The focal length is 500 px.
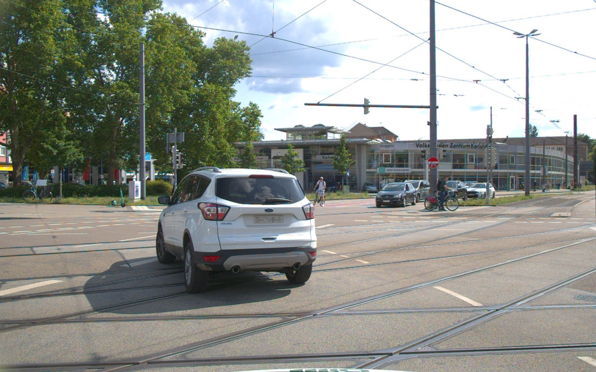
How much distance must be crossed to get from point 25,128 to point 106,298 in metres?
48.3

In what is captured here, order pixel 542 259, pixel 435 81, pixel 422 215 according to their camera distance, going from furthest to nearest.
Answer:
pixel 435 81, pixel 422 215, pixel 542 259

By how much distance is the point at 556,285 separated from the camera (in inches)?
289

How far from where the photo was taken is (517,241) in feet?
41.5

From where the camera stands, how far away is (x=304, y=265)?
7.26 m

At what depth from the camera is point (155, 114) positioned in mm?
45446

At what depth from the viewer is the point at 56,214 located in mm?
23792

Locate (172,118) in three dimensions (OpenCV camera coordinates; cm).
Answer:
(-1305, -615, 5030)

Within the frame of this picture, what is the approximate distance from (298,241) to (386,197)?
2396cm

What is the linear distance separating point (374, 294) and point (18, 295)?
4.82m

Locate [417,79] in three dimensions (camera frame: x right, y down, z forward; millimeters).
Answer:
(5355, -4617, 23425)

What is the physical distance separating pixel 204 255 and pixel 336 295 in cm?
180

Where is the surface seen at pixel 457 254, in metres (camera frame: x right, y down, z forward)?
(3.29, 1.45, 10.68)

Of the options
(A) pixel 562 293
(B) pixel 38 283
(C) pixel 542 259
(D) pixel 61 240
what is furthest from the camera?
(D) pixel 61 240

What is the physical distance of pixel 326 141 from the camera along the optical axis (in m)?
75.0

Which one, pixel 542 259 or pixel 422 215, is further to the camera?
pixel 422 215

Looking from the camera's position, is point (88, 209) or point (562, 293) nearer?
point (562, 293)

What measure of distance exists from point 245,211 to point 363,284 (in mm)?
2253

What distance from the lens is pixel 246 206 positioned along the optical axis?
620 centimetres

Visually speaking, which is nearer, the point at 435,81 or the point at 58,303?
the point at 58,303

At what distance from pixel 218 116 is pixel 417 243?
40.5 meters

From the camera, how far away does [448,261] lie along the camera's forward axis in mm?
9532

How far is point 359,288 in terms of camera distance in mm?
7104
